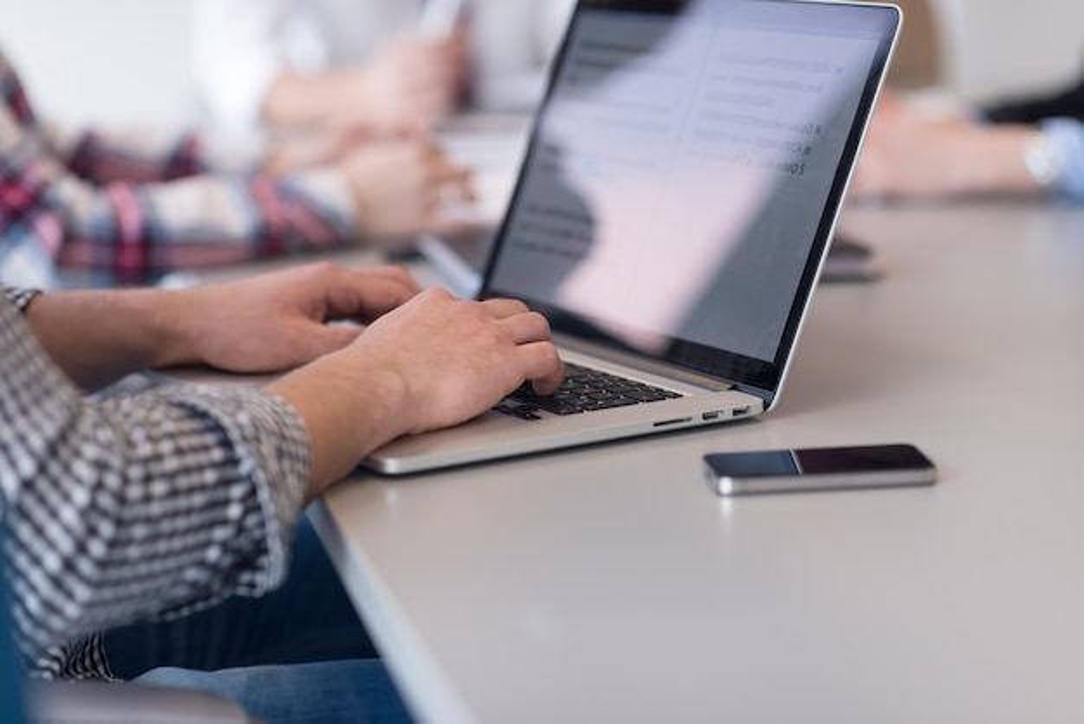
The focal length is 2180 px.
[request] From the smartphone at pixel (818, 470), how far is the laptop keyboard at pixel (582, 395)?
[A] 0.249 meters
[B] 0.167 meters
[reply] B
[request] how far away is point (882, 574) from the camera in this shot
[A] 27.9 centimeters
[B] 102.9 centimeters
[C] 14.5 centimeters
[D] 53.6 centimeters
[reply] B
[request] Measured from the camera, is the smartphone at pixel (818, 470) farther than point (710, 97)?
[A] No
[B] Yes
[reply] A
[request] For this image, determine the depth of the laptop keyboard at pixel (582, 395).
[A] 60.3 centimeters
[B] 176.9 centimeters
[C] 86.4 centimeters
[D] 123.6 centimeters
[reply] D
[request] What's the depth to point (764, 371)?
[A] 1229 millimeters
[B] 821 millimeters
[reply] A
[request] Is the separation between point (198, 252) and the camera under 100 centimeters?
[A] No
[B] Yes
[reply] A
